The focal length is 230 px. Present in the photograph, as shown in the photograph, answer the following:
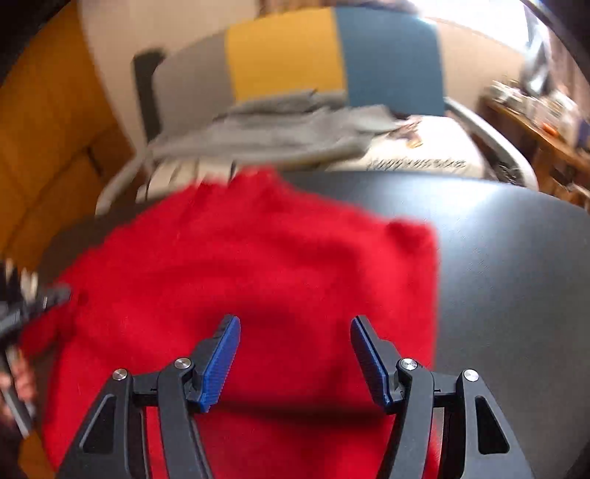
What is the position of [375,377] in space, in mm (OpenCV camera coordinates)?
(32, 47, 77)

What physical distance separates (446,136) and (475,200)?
0.403m

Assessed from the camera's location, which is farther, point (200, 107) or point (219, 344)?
point (200, 107)

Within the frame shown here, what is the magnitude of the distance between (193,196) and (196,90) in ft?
2.258

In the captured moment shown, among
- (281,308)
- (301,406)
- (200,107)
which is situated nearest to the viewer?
(301,406)

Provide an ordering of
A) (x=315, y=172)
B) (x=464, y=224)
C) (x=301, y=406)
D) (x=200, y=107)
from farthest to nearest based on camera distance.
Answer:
1. (x=200, y=107)
2. (x=315, y=172)
3. (x=464, y=224)
4. (x=301, y=406)

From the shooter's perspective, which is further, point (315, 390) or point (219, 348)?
point (315, 390)

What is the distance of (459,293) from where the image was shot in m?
0.169

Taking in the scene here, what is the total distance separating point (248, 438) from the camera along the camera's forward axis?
115 mm

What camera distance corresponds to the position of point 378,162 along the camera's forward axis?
495mm

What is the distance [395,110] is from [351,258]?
0.710m

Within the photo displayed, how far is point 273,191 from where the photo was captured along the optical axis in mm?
253

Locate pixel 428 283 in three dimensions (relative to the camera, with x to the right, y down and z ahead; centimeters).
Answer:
(11.0, 2.1, 16.4)

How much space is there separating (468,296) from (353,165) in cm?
43.6

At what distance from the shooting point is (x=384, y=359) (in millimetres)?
79

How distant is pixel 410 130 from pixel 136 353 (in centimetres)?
71.2

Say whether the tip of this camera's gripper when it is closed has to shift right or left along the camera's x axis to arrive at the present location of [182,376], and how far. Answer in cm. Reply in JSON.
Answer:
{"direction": "left", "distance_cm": 4.1}

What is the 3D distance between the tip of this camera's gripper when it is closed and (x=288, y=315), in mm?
39

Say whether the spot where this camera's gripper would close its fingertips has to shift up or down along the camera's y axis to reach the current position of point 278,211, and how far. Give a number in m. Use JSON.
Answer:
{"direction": "up", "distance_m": 0.086}

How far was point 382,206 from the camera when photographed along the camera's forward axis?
0.249 metres

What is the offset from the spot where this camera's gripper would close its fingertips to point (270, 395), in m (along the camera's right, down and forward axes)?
(-0.018, 0.056, 0.003)

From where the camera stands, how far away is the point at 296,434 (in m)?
0.114

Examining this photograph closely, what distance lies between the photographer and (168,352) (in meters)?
0.157

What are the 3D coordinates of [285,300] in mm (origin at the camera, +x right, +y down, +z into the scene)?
(-7, 33, 175)

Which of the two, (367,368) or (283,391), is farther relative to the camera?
(283,391)

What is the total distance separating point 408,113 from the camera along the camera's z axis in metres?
0.588

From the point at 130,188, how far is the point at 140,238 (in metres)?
0.584
